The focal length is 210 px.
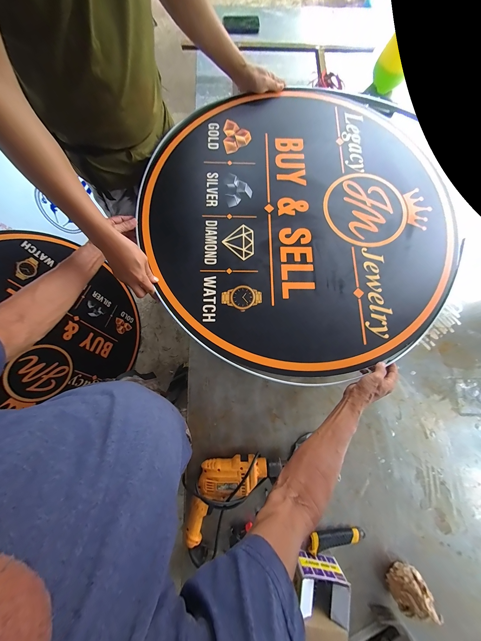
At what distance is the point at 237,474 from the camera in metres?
0.532

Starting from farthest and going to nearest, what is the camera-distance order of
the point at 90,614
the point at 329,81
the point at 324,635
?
1. the point at 329,81
2. the point at 324,635
3. the point at 90,614

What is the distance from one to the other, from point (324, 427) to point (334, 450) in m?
0.049

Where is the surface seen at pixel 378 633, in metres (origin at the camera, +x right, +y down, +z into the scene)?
(0.336, 0.762, 0.512)

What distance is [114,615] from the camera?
144mm

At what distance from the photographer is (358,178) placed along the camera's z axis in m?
0.619

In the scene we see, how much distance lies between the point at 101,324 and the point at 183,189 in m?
0.909

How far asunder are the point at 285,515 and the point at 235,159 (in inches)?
32.74

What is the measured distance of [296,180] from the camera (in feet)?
2.024

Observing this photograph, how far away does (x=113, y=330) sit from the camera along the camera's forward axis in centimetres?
121.9

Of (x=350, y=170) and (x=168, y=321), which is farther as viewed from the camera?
(x=168, y=321)

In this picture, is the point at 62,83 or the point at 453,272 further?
the point at 453,272

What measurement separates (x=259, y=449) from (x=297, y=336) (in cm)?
36.0

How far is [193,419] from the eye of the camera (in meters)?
0.615

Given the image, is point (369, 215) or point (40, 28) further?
point (369, 215)

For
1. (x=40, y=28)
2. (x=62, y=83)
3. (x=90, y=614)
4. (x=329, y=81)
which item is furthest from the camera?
(x=329, y=81)

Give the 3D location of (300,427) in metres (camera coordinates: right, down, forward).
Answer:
(0.174, 0.314, 0.617)

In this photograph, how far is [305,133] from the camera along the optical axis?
647 millimetres

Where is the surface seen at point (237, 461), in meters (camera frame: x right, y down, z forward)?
(-0.008, 0.368, 0.551)

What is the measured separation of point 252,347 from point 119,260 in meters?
0.358

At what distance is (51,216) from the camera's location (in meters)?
1.057

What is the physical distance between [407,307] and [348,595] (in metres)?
0.680

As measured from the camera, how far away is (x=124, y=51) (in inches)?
16.71
